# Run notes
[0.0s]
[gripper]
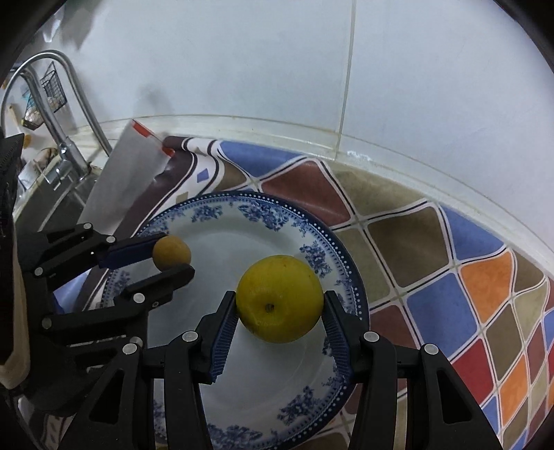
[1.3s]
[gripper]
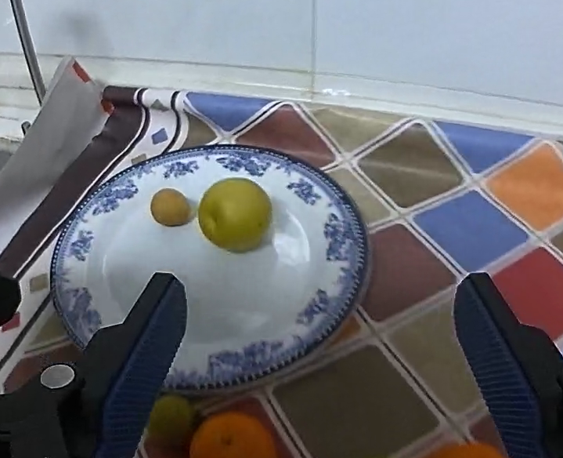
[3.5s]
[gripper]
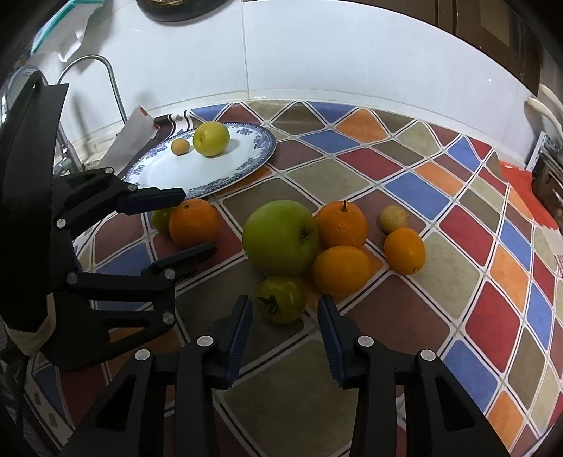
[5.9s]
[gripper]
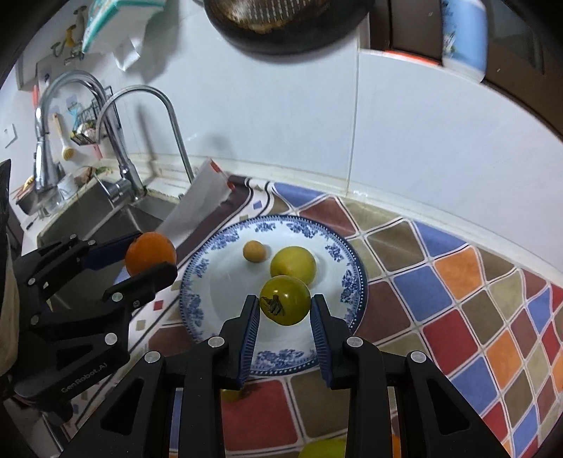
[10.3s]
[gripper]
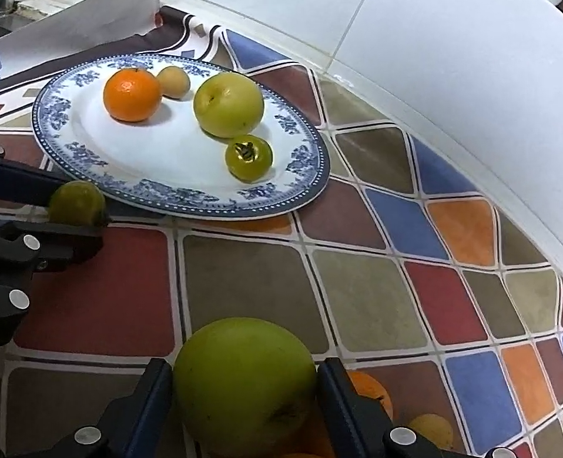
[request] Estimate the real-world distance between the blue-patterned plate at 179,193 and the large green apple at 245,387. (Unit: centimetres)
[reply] 12.5
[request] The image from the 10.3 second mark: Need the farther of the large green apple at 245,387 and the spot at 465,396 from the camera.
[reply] spot at 465,396
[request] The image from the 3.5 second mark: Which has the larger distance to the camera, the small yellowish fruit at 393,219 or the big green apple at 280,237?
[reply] small yellowish fruit
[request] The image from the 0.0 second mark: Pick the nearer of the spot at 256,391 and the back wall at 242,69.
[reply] spot at 256,391
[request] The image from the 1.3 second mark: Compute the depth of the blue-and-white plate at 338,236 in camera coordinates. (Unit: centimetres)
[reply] 33.3
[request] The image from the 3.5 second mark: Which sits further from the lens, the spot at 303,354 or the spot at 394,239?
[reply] spot at 394,239
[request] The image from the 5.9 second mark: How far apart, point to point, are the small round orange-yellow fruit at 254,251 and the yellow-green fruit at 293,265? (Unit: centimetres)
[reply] 6.7
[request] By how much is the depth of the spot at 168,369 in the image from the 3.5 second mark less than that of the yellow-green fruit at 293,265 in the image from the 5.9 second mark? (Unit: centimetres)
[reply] 16.0
